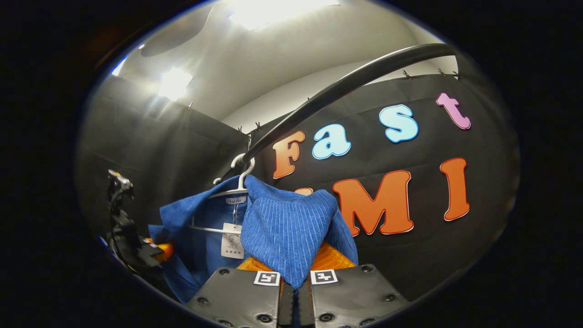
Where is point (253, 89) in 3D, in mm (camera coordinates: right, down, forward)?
(-623, -1409, 1944)

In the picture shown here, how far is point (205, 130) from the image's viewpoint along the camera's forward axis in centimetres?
102.0

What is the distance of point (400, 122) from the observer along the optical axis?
0.551 meters

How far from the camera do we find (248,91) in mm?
1971

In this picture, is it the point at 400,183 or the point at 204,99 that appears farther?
the point at 204,99

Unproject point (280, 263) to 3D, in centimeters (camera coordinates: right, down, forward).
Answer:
(-0.8, 6.7, 7.1)

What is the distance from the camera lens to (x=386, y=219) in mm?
491

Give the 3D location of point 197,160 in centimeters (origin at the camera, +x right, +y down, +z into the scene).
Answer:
(-71.8, -5.8, 91.9)

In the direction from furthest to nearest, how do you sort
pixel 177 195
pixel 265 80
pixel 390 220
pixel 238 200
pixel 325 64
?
pixel 265 80 → pixel 325 64 → pixel 177 195 → pixel 390 220 → pixel 238 200

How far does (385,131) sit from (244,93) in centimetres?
220.8

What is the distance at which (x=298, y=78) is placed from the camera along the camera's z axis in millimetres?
1821

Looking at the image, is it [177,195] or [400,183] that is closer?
[400,183]

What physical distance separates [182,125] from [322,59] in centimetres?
195.2

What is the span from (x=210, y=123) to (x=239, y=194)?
1093 millimetres

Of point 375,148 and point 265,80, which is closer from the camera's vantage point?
point 375,148

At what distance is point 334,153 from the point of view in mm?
757

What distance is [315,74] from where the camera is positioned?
1683 millimetres

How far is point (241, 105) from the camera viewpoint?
7.374 feet

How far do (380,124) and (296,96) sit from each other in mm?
1183

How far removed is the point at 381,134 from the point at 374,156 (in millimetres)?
146

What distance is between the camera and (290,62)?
151.6 centimetres

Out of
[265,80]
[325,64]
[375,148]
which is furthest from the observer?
[265,80]

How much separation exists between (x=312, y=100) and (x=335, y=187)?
24.44 inches
